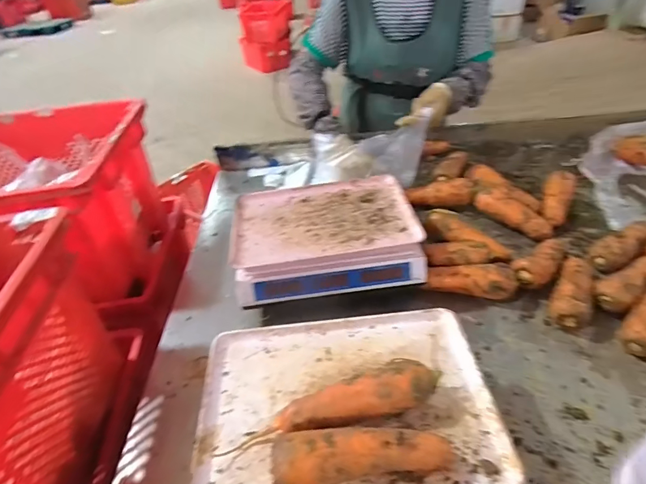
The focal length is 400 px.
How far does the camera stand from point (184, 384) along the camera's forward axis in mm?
652

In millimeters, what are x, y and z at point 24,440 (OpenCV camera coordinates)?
(-373, 248, 495)

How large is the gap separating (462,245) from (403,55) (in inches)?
22.33

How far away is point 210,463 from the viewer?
42.3cm

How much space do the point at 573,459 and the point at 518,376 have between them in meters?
0.125

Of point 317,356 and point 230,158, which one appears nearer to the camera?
point 317,356

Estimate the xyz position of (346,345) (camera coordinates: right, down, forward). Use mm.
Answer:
(32, 139, 532)

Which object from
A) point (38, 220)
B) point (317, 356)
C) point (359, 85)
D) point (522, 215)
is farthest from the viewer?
point (359, 85)

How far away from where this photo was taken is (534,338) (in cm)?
66.7

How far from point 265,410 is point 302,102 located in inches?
33.10

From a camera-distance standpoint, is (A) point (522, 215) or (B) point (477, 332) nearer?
(B) point (477, 332)

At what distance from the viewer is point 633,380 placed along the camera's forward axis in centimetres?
60.1

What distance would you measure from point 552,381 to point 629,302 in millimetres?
199

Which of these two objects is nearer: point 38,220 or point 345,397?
point 345,397

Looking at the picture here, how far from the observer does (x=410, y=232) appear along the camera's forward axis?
2.299ft

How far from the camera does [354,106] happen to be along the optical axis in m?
1.231

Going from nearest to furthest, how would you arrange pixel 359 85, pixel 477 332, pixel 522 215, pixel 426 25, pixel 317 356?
1. pixel 317 356
2. pixel 477 332
3. pixel 522 215
4. pixel 426 25
5. pixel 359 85

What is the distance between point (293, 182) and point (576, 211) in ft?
2.322

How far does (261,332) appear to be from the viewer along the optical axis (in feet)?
1.826

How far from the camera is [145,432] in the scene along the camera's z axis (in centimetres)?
59.2

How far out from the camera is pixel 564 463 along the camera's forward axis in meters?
0.512

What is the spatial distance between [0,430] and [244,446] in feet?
0.922

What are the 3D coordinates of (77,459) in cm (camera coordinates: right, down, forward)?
(-36.8, 32.7, 59.4)
